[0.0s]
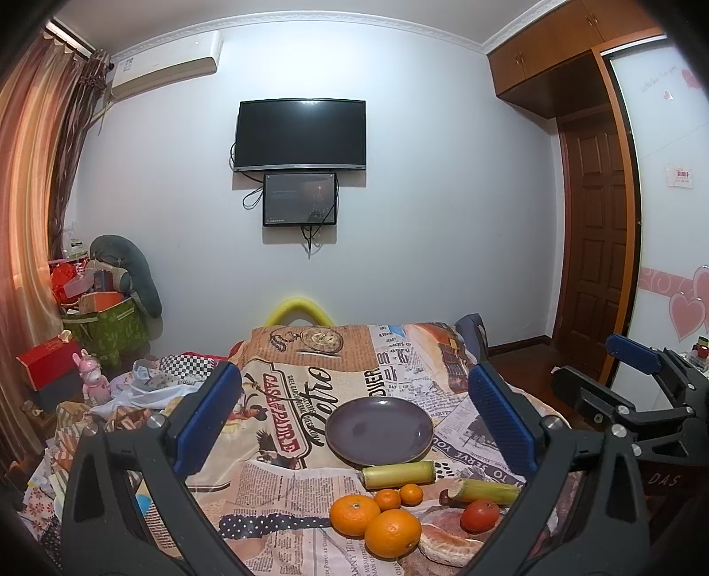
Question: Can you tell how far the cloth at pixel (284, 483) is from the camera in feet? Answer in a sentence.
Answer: The range from the camera to the cloth at pixel (284, 483) is 1.0 feet.

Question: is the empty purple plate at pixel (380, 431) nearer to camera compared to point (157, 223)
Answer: yes

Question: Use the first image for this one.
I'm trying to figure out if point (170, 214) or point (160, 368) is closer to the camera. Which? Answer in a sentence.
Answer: Between point (170, 214) and point (160, 368), the one more in the foreground is point (160, 368).

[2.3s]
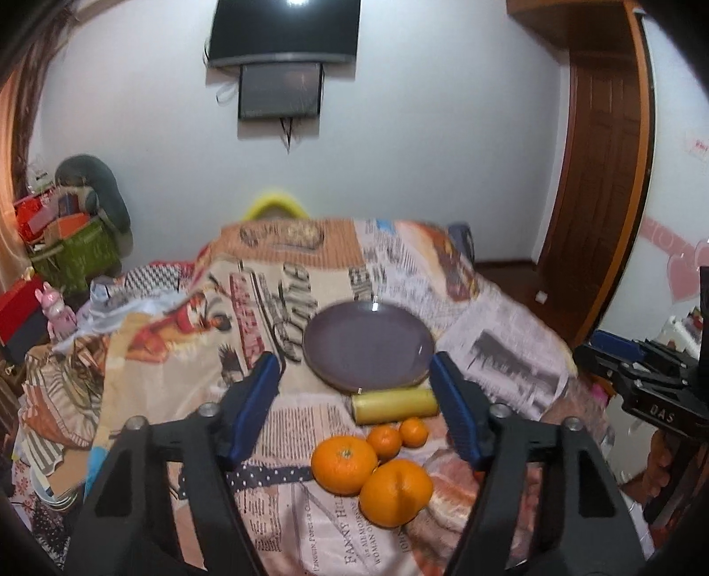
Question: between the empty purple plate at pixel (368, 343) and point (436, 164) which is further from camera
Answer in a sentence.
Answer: Of the empty purple plate at pixel (368, 343) and point (436, 164), the more remote from the camera is point (436, 164).

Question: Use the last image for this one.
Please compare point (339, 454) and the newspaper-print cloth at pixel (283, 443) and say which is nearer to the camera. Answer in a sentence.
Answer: When point (339, 454) and the newspaper-print cloth at pixel (283, 443) are compared by distance to the camera, the closer is point (339, 454).

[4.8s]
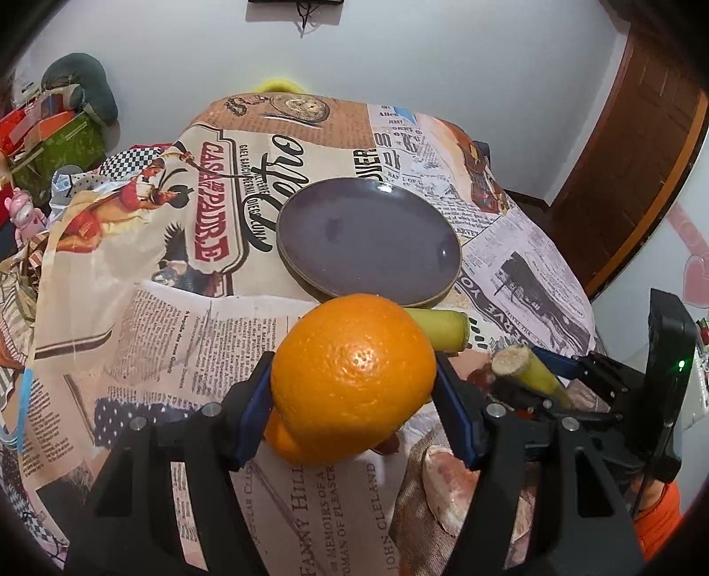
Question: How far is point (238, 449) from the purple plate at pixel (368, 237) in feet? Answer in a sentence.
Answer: The real-world distance between point (238, 449) and the purple plate at pixel (368, 237) is approximately 0.8 feet.

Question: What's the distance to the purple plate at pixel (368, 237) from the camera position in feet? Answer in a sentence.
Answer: The depth at the purple plate at pixel (368, 237) is 0.9 feet.

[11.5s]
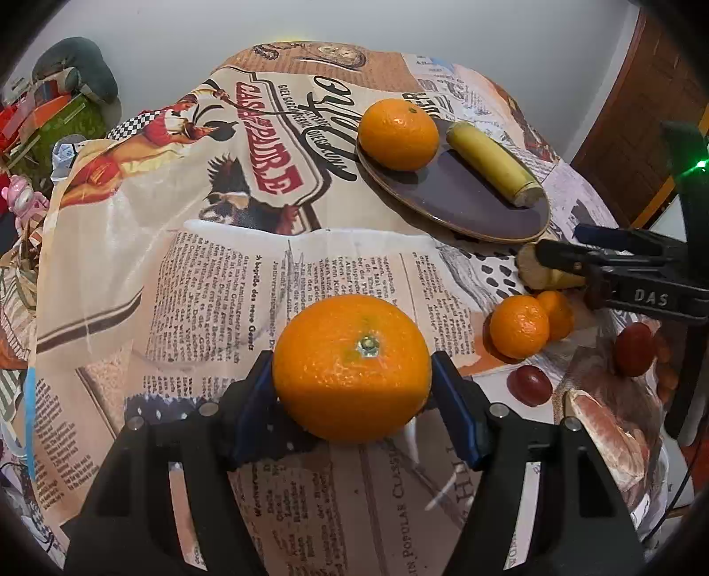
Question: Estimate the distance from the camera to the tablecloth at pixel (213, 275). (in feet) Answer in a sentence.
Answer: The camera is separated from the tablecloth at pixel (213, 275) by 0.4 feet.

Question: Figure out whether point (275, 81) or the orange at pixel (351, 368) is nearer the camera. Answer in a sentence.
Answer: Measured from the camera, the closer of the orange at pixel (351, 368) and point (275, 81) is the orange at pixel (351, 368).

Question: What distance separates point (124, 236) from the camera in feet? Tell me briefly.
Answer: The camera is separated from point (124, 236) by 0.5 feet.

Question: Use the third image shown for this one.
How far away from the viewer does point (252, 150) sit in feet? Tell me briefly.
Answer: Point (252, 150) appears at a camera distance of 1.2 feet.

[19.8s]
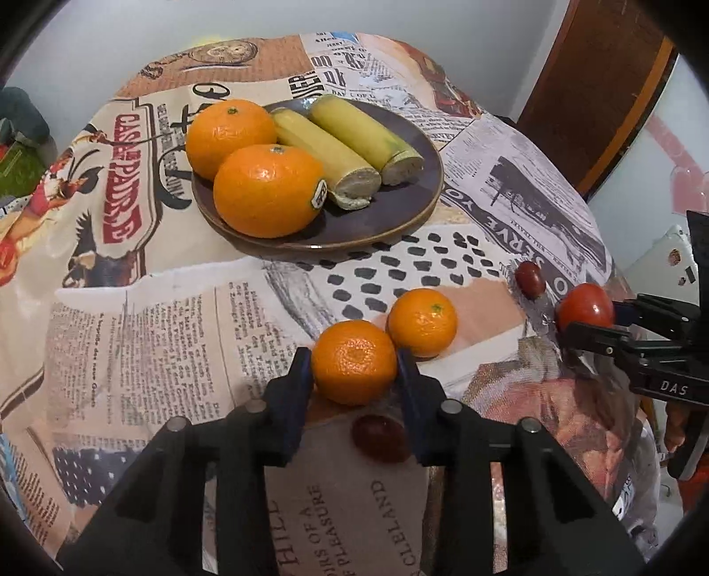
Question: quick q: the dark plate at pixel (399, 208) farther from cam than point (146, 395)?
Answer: yes

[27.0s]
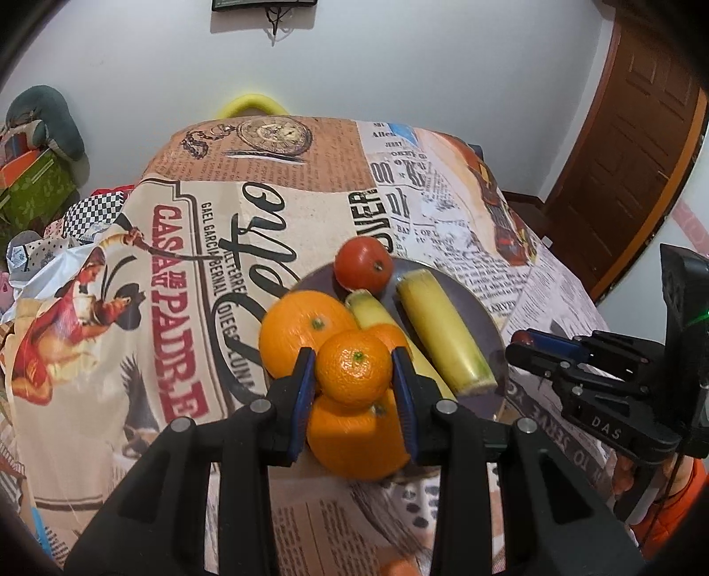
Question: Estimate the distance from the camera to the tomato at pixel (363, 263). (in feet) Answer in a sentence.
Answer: Along the camera's viewing axis, the tomato at pixel (363, 263) is 0.7 feet out.

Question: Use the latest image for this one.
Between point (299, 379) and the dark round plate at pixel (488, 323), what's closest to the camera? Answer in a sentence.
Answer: Of point (299, 379) and the dark round plate at pixel (488, 323), the camera is closer to point (299, 379).

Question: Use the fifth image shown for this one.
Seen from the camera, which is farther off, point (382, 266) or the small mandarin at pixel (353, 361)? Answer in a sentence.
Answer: For point (382, 266) versus the small mandarin at pixel (353, 361), the deeper object is point (382, 266).

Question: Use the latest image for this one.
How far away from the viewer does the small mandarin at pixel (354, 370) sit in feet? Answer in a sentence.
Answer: From where the picture was taken, the small mandarin at pixel (354, 370) is about 0.3 feet away.

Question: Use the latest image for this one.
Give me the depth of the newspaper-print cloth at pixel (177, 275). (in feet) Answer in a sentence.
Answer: From where the picture was taken, the newspaper-print cloth at pixel (177, 275) is about 0.7 feet away.

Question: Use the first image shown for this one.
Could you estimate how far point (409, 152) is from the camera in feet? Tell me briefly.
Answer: Point (409, 152) sits 4.9 feet from the camera.

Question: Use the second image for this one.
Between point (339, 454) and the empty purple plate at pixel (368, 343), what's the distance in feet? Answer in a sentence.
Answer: The 3D distance between point (339, 454) and the empty purple plate at pixel (368, 343) comes to 0.7 feet.

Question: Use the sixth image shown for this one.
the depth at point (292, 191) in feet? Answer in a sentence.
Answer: Seen from the camera, point (292, 191) lies at a depth of 1.1 feet.

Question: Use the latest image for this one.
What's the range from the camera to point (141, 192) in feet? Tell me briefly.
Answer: The z-distance from the camera to point (141, 192) is 0.8 feet.

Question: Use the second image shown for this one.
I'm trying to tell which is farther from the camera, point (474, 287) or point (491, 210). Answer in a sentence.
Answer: Comparing point (474, 287) with point (491, 210), the object at greater depth is point (491, 210).

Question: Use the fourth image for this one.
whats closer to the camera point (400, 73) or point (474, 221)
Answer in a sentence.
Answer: Of point (474, 221) and point (400, 73), the one nearer the lens is point (474, 221).

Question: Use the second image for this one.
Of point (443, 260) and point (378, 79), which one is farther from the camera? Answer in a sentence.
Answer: Checking point (378, 79) against point (443, 260), the farther from the camera turns out to be point (378, 79).

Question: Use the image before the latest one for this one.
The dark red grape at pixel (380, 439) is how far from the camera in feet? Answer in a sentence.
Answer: Seen from the camera, the dark red grape at pixel (380, 439) lies at a depth of 0.3 feet.

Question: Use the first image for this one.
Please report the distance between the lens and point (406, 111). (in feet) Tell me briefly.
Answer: The depth of point (406, 111) is 4.7 feet.

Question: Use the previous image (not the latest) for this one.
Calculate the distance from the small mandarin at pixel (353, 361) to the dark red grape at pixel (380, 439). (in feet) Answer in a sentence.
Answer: From the small mandarin at pixel (353, 361) to the dark red grape at pixel (380, 439) it is 0.1 feet.

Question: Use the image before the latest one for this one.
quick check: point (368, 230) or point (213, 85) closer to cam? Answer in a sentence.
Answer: Of point (368, 230) and point (213, 85), the lower depth value goes to point (368, 230).

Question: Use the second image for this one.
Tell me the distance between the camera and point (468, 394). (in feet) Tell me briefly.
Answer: Looking through the camera, point (468, 394) is about 0.3 feet away.

